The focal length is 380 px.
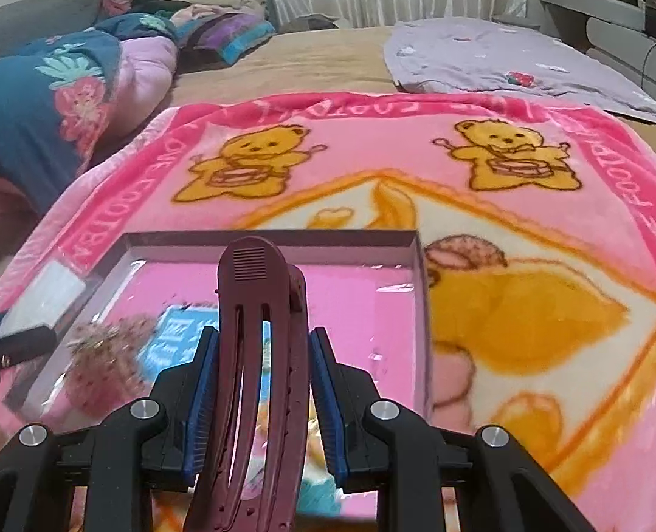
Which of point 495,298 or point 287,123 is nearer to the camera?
point 495,298

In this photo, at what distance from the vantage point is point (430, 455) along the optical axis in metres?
0.068

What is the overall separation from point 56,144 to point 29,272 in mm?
208

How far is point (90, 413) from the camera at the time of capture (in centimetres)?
23.3

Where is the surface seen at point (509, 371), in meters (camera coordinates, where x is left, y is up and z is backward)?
(-0.136, -0.077, -0.243)

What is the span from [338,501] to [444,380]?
0.110 metres

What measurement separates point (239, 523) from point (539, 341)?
25.7cm

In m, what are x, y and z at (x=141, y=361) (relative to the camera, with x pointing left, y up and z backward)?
(0.144, -0.078, -0.261)

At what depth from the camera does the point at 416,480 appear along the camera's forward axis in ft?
0.200

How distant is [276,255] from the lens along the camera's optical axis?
0.120m

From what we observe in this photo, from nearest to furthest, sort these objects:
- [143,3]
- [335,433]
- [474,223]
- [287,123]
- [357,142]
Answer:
[335,433] → [474,223] → [357,142] → [287,123] → [143,3]

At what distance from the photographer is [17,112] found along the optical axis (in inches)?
14.50

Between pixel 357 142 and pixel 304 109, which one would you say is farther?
pixel 304 109

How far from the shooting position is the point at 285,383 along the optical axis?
4.20 inches

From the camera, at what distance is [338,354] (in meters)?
0.271

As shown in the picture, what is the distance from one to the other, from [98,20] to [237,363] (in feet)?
7.081

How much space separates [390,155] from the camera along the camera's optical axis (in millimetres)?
483

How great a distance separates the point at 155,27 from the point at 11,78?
669mm

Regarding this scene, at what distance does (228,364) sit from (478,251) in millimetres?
292

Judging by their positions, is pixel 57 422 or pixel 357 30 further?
pixel 357 30

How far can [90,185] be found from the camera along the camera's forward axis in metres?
0.492

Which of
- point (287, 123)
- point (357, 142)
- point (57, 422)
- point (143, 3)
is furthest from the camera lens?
point (143, 3)

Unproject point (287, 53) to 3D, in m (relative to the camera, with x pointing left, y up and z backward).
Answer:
(0.112, 0.704, -1.092)
